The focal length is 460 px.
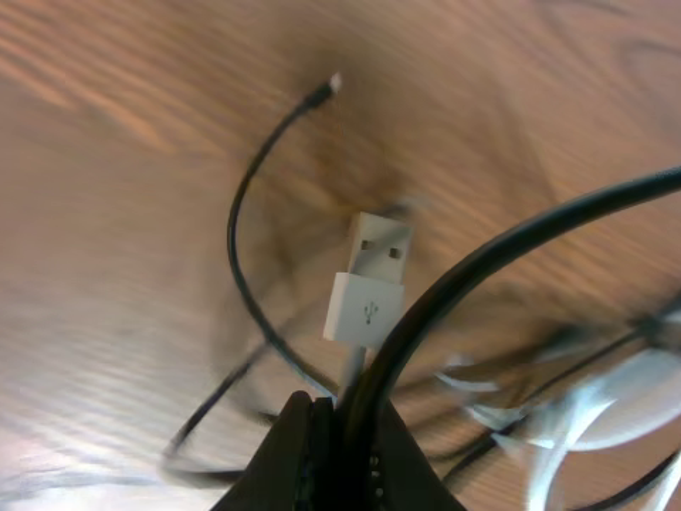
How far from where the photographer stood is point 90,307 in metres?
0.26

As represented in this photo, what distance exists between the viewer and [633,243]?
38.2 centimetres

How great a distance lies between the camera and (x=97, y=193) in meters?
0.27

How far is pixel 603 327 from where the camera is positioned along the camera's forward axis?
0.37 metres

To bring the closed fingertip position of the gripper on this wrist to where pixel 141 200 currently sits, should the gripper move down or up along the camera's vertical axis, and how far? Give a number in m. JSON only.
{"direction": "up", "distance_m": 0.067}

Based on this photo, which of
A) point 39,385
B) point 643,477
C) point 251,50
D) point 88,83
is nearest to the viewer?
point 39,385

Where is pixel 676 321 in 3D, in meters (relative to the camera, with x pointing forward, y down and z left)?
(0.389, 0.056, -0.286)

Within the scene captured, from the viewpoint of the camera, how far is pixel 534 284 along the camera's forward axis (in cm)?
35.0

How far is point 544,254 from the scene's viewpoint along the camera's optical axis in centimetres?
35.5

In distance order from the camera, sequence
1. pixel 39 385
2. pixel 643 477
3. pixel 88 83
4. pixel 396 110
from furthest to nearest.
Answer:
1. pixel 643 477
2. pixel 396 110
3. pixel 88 83
4. pixel 39 385

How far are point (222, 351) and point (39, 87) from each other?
0.19 meters

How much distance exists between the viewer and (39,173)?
261 mm

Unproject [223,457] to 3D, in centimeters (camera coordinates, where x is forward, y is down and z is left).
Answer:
(27.5, 12.1, 7.0)

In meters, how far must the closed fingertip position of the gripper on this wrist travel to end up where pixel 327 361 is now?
0.21

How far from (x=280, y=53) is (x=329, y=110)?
0.05 meters

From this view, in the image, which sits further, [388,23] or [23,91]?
[388,23]

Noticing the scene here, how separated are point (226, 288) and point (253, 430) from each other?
89mm

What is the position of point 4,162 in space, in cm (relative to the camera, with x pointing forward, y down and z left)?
(25.7, -5.2, 18.9)

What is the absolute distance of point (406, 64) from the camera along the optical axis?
0.34 m

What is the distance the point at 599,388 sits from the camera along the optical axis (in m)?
0.36

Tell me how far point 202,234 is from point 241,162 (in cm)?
5.3

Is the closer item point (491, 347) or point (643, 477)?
point (491, 347)

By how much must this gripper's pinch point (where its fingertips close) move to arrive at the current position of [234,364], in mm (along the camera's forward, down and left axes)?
(187, 33, 64)

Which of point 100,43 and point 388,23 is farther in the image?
point 388,23

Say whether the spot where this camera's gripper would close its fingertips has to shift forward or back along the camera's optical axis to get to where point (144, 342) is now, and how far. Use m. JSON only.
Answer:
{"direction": "forward", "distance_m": 0.174}

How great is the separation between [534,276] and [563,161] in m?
0.10

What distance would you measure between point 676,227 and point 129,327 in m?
0.44
